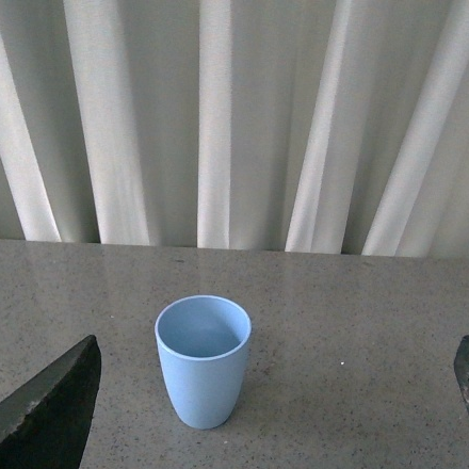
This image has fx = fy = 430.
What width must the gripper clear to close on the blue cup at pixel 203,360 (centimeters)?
7.0 cm
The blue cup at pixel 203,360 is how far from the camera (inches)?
12.1 in
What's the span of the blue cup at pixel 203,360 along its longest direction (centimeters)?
11.6 cm
